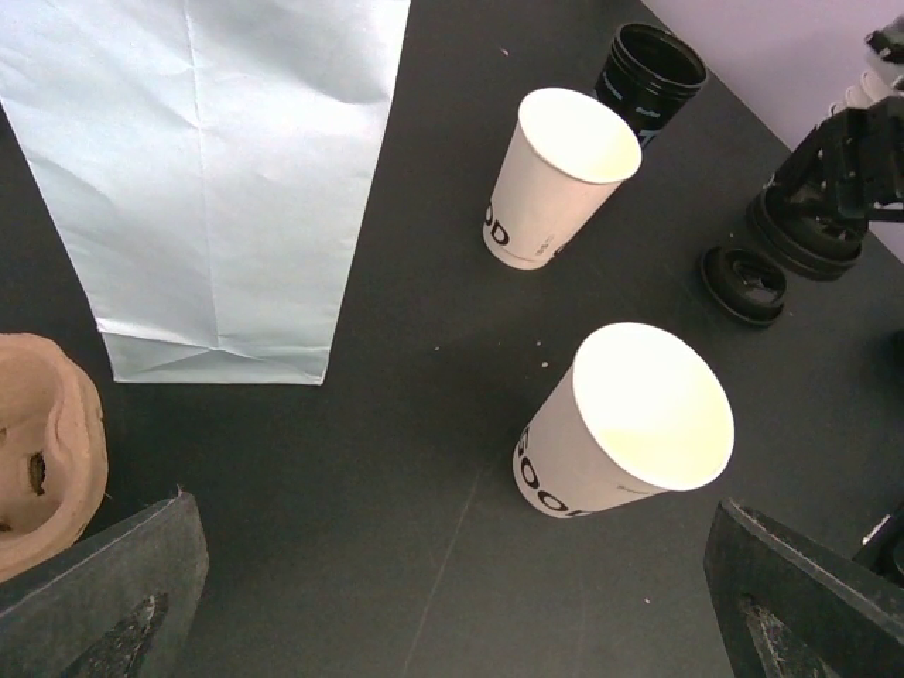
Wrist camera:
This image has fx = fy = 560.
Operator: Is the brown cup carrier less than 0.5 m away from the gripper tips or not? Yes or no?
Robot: Yes.
